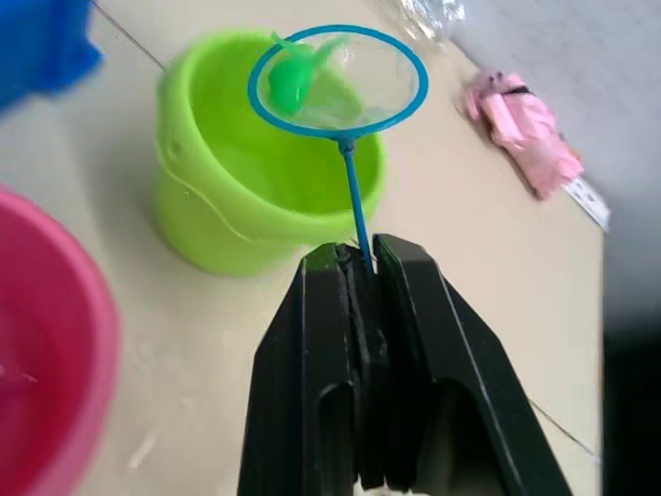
<question>In this picture, how far from the camera is the green toy fish at (294, 77)? [inches] A rough figure will do.</question>
<answer>7 in</answer>
<question>What distance is point (169, 107) from the camera at? [inches] A rough figure will do.</question>
<answer>7 in</answer>
<question>What's the range from the camera to point (562, 7)? [inches] A rough figure will do.</question>
<answer>21 in</answer>
<question>Is point (85, 93) nearer to the camera than point (271, 115), or the other way round?</question>
<answer>point (271, 115)</answer>
